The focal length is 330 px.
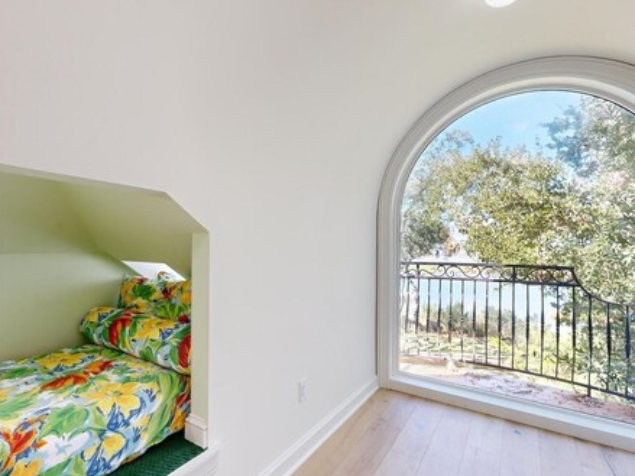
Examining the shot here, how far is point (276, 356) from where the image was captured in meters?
1.49

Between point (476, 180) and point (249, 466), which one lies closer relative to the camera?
point (249, 466)

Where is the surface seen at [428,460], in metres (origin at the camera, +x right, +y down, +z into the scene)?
(0.54, 1.14, 1.78)

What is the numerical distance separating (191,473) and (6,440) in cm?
56

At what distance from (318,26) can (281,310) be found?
1.15 meters

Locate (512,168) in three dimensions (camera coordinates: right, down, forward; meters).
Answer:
(1.21, -0.44, 2.41)

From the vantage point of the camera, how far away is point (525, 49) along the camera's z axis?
206cm

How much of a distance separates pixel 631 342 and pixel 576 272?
0.45 metres

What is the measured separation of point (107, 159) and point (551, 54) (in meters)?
2.36

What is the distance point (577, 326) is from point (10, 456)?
2901 mm

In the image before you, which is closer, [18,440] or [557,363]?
[18,440]

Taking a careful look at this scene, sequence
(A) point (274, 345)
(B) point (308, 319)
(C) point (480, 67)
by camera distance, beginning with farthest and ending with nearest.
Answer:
1. (C) point (480, 67)
2. (B) point (308, 319)
3. (A) point (274, 345)

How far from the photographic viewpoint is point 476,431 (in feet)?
6.90

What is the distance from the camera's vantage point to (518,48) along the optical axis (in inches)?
80.3

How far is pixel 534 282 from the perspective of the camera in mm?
2426

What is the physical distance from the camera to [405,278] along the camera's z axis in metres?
2.74

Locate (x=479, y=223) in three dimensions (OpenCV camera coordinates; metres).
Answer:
(1.06, -0.09, 2.49)

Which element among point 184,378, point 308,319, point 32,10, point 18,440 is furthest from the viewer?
point 308,319

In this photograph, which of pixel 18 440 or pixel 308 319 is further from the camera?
pixel 308 319

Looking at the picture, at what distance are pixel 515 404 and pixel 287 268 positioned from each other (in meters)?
1.82

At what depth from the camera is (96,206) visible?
57.0 inches

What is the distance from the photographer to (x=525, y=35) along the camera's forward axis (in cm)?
192

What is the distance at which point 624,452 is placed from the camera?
2041 mm
